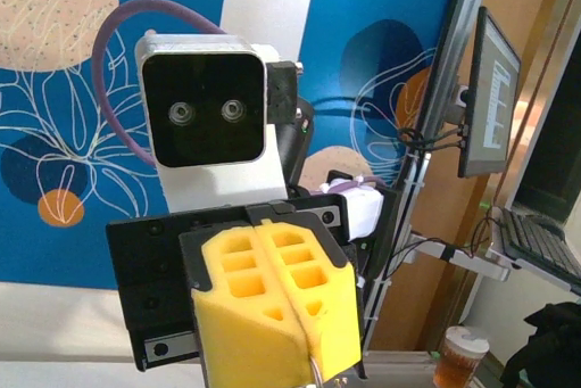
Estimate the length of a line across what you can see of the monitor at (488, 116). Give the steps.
Physical size ~ 22.2 cm
Edges: (480, 175), (500, 30)
Size in the image = sqrt((500 - 480)**2 + (175 - 30)**2) = 146 px
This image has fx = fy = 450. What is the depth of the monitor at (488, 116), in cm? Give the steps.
Distance = focal length * physical size / size in the image = 450 * 22.2 / 146 = 68.4 cm
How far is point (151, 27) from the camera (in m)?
0.619
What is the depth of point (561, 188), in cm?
249.1
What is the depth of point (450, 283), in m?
1.233
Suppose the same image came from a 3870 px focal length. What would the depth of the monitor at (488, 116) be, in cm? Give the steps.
Distance = focal length * physical size / size in the image = 3870 * 22.2 / 146 = 588.5 cm
